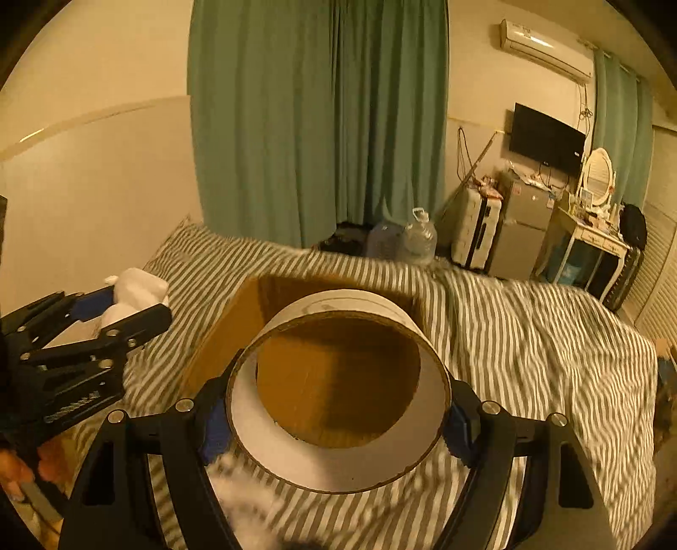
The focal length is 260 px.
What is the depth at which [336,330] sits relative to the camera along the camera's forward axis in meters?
0.318

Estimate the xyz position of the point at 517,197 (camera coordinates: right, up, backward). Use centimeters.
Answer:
(129.4, 61.9, -147.5)

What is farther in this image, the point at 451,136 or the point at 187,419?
the point at 451,136

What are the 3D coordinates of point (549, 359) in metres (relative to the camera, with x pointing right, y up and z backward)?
(0.451, -0.161, -0.404)

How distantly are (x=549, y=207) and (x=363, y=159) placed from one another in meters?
1.618

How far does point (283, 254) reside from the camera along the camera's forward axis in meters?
0.738

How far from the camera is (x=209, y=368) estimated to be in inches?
11.92

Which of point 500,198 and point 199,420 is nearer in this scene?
point 199,420

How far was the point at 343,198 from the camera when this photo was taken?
2.360m

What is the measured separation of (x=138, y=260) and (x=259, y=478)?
691 mm

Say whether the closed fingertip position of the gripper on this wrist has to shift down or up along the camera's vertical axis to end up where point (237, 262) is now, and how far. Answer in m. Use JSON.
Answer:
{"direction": "up", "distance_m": 0.095}

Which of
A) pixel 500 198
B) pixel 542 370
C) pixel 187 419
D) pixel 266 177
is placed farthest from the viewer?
pixel 500 198

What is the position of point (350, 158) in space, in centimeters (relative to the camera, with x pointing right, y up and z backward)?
(11.4, 113.3, -217.5)

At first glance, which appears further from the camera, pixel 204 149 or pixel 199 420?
pixel 204 149

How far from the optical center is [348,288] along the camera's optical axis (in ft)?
1.286

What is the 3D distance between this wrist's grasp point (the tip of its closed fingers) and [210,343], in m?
0.246

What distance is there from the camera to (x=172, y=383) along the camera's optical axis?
0.373 meters

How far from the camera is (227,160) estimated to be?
101.8cm

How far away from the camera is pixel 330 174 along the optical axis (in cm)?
211.8

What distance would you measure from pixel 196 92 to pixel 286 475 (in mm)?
1113

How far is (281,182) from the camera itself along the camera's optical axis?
1.437m

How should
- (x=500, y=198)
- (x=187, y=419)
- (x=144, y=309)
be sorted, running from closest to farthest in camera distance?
(x=187, y=419) → (x=144, y=309) → (x=500, y=198)

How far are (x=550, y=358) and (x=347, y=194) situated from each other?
2.237 meters

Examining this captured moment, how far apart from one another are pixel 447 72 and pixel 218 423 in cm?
239.0

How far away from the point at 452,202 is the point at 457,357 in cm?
196.4

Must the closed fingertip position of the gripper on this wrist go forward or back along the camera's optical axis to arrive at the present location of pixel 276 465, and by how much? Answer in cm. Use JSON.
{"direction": "back", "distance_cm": 4.0}

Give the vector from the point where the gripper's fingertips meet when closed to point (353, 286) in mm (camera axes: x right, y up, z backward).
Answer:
(24, 33, -264)
